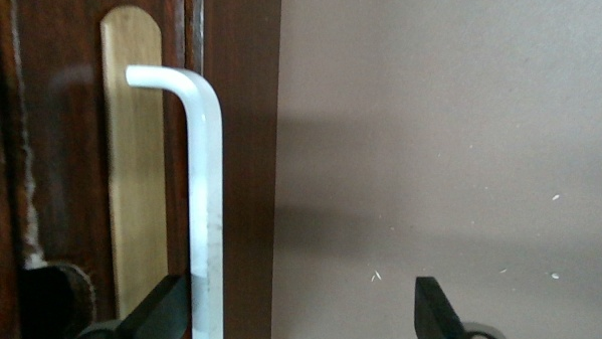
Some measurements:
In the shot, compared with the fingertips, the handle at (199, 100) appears higher.
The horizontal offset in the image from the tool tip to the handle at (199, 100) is 1.4in to the left.
